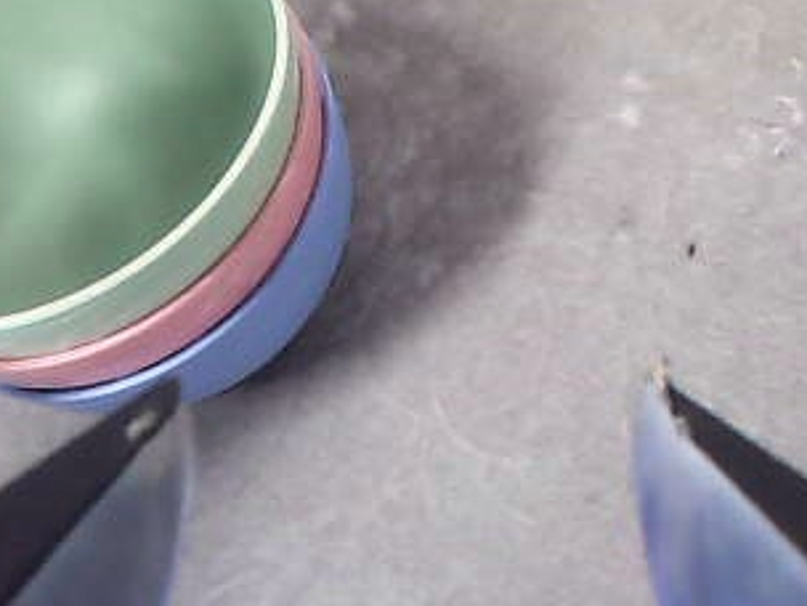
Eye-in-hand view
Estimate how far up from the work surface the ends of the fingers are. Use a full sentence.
The tool tip's height over the work surface is 8.8 inches.
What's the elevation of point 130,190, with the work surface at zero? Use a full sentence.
Measured up from the work surface, point 130,190 is at 1.1 inches.
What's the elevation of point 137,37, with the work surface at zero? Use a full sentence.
Measured up from the work surface, point 137,37 is at 2.5 inches.
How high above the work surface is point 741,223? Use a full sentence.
Relative to the work surface, the height of point 741,223 is 0.0 inches.
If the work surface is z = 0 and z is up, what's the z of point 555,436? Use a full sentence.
Point 555,436 is 0.0 inches above the work surface.
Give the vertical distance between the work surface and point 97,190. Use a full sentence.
Measured up from the work surface, point 97,190 is at 1.3 inches.
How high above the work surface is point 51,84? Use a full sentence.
Measured up from the work surface, point 51,84 is at 2.4 inches.
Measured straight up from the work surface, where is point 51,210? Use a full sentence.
Point 51,210 is 1.5 inches above the work surface.
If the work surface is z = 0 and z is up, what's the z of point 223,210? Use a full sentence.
Relative to the work surface, the height of point 223,210 is 4.2 inches.
